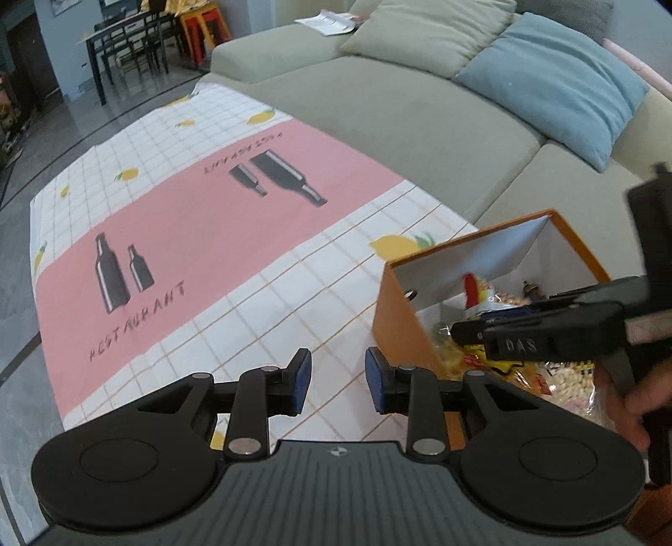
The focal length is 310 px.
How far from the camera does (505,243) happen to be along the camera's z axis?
277 millimetres

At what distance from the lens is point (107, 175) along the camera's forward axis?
0.510m

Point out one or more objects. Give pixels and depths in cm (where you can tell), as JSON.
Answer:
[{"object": "pale blue cushion", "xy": [558, 84], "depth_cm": 47.9}, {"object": "grey-green fabric sofa", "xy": [399, 113], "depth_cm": 57.6}, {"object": "beige cushion", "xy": [428, 30], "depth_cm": 65.8}, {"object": "dark dining table", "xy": [94, 66]}]

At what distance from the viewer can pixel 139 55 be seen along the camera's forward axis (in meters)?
2.480

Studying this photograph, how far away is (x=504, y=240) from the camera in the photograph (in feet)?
0.895

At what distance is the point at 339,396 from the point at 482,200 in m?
0.364

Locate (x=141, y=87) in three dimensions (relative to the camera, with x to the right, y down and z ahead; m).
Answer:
(-1.819, -1.781, 2.081)

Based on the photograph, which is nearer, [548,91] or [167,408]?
[167,408]

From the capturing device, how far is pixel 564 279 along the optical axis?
0.912 ft

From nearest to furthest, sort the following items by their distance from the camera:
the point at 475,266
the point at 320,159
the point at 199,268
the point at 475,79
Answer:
the point at 475,266 < the point at 199,268 < the point at 320,159 < the point at 475,79

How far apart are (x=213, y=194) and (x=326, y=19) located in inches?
39.50

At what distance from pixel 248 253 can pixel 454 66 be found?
72.5 cm

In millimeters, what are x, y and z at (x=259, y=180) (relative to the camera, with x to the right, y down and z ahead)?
(-120, -153, 460)

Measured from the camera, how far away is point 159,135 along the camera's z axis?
0.579 meters

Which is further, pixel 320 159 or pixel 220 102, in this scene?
pixel 220 102

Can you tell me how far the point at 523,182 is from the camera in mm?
470

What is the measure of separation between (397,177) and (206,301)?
32.8 centimetres

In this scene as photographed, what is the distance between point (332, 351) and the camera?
12.13 inches
